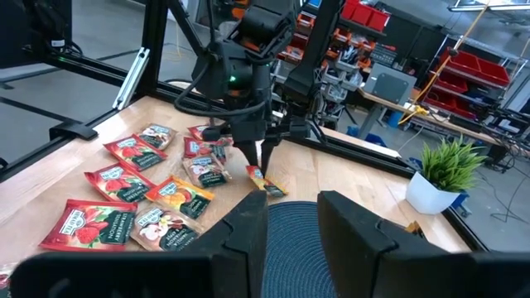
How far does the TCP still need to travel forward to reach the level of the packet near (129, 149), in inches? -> The packet near (129, 149): 11.9 inches.
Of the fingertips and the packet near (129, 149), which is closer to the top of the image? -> The packet near (129, 149) is closer to the top edge than the fingertips.
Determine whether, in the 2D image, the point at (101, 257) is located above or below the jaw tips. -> The point at (101, 257) appears below the jaw tips in the 2D image.
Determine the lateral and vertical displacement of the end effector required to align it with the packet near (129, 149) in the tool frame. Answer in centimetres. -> It's 22.8 centimetres left and 9.2 centimetres down.
